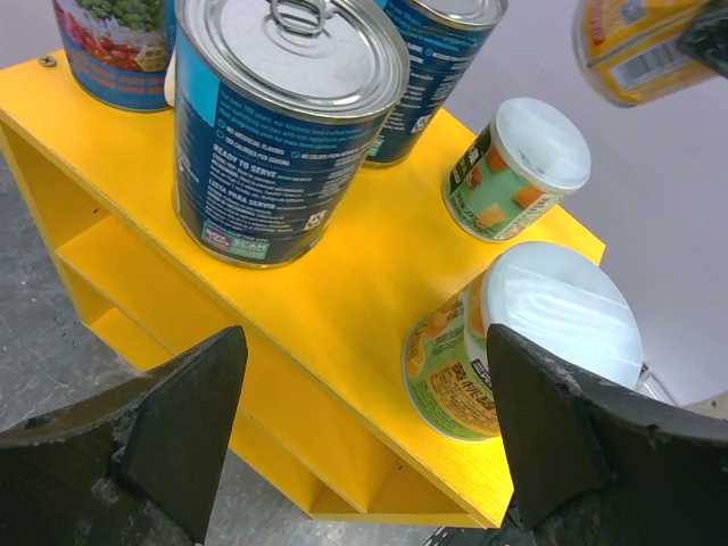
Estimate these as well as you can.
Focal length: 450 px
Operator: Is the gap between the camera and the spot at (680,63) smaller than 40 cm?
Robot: yes
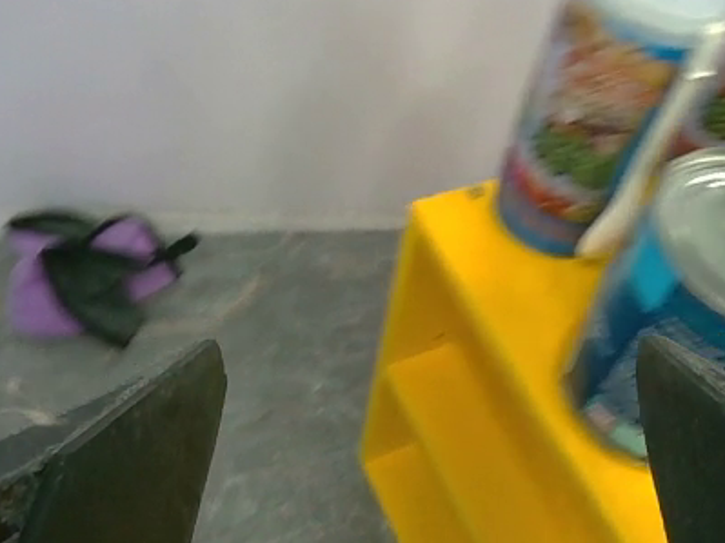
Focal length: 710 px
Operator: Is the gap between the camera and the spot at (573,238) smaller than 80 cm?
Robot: yes
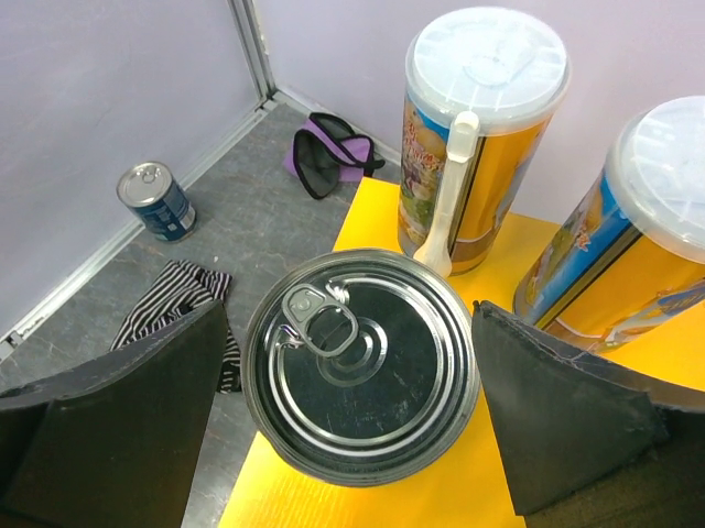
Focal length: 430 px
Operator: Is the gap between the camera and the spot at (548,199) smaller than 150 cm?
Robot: yes
